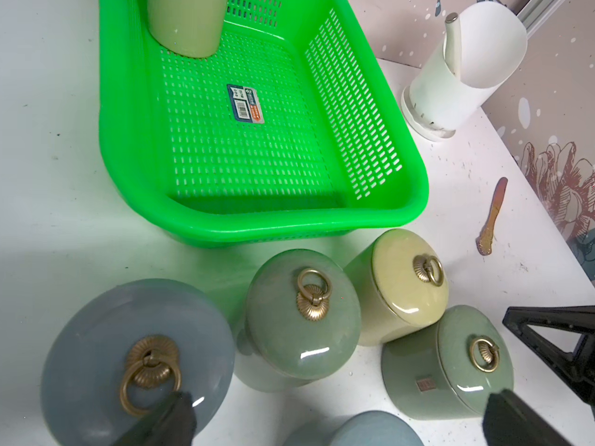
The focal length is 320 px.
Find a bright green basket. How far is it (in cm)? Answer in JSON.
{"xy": [320, 172], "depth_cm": 38.1}
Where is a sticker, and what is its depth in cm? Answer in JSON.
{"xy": [242, 96], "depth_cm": 37.8}
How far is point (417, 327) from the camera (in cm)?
24.8
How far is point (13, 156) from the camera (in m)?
0.24
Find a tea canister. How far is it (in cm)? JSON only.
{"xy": [145, 344], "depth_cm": 14.6}
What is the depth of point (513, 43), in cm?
48.1
